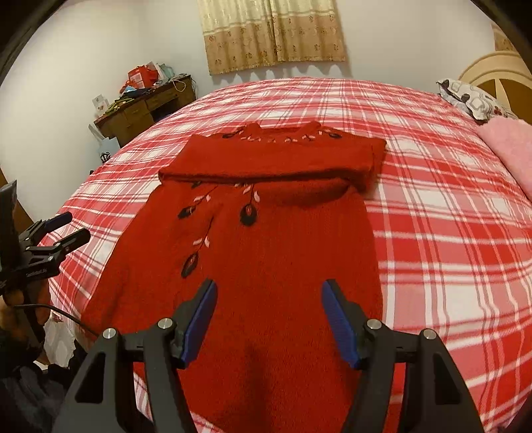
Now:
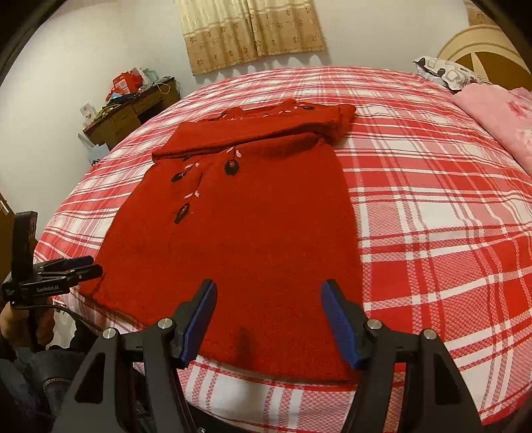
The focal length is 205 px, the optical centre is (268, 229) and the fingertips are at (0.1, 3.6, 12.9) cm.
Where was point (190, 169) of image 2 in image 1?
[200, 203]
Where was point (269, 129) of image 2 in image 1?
[291, 165]
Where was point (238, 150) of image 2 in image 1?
[257, 192]
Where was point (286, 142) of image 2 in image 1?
[312, 187]
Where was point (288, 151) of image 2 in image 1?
[314, 199]
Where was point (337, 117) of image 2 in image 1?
[370, 163]
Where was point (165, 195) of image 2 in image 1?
[171, 231]
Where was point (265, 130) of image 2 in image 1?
[286, 166]
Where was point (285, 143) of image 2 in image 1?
[310, 188]
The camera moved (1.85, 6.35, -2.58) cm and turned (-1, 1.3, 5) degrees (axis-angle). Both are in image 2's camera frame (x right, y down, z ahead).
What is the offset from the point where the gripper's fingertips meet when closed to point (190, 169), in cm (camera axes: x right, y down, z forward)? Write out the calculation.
Match in image 1: (200, 203)
Lens distortion: too large to triangulate
Estimated depth ≈ 30.5 cm
Right of the camera ≈ -12.6 cm
Down from the camera ≈ -9.8 cm
Offset = (right, down, depth) - fingertips = (-12.6, -9.8, 30.5) - (0.1, 3.6, 12.9) = (-12.7, -13.4, 17.6) cm
Between the fingers? no
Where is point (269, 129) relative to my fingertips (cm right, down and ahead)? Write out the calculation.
Match in image 1: (291, 165)
Lens distortion: too large to triangulate
Estimated depth ≈ 29.6 cm
Right of the camera ≈ 0.2 cm
Down from the camera ≈ -15.7 cm
Offset = (right, down, depth) - fingertips = (0.2, -15.7, 29.6) - (0.1, 3.6, 12.9) = (0.1, -19.3, 16.7) cm
Between the fingers? no
